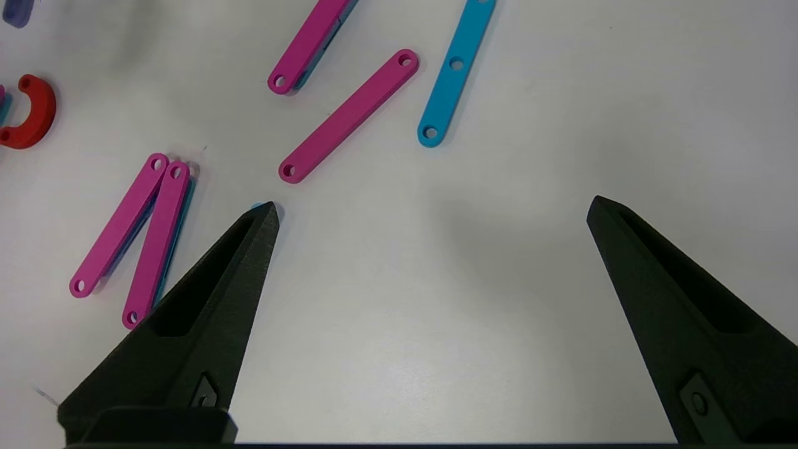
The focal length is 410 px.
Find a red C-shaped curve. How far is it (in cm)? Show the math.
Location: (20, 136)
Endpoints: (17, 148), (44, 80)
Apparent size = sqrt((44 - 17)^2 + (148 - 80)^2) = 73 px
Actual size: about 6.4 cm
Distance from the camera = focal length * actual size / apparent size = 410 * 6.4 / 73 = 35.9 cm
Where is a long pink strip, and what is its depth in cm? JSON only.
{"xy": [176, 179], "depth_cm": 30.3}
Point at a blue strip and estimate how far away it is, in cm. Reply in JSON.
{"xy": [461, 60], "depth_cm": 27.4}
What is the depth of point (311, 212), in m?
0.288
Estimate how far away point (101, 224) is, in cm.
32.9
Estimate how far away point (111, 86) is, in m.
0.348
